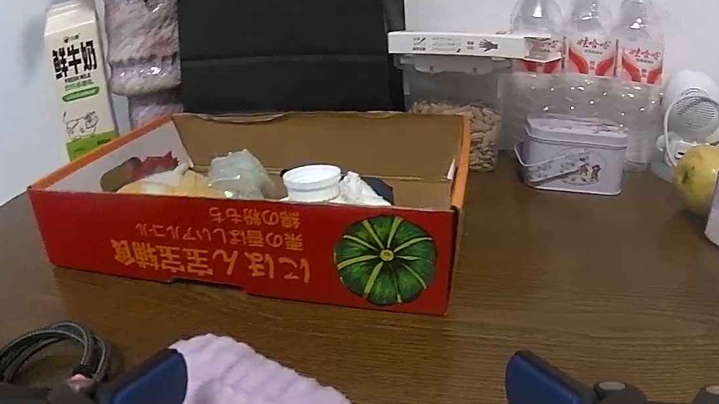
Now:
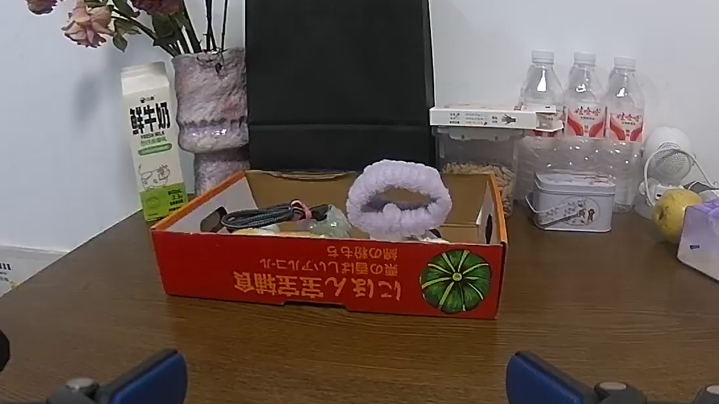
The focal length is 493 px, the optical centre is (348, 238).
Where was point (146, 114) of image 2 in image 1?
[70, 55]
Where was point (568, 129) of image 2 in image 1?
[569, 65]
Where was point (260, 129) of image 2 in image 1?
[192, 65]
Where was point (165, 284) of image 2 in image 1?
[49, 253]
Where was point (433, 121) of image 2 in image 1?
[393, 48]
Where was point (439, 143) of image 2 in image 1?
[404, 77]
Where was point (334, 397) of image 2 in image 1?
out of view
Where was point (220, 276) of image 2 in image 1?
[101, 245]
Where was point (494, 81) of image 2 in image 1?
[478, 6]
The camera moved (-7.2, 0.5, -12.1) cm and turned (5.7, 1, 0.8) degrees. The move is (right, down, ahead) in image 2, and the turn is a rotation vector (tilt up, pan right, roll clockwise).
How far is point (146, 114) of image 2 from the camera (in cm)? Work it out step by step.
Match in image 1: (70, 55)
Lens distortion: too large to triangulate
Depth by eye ≈ 65.7 cm
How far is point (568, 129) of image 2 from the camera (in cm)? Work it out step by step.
Match in image 1: (569, 65)
Lens distortion: too large to triangulate
Depth by eye ≈ 62.2 cm
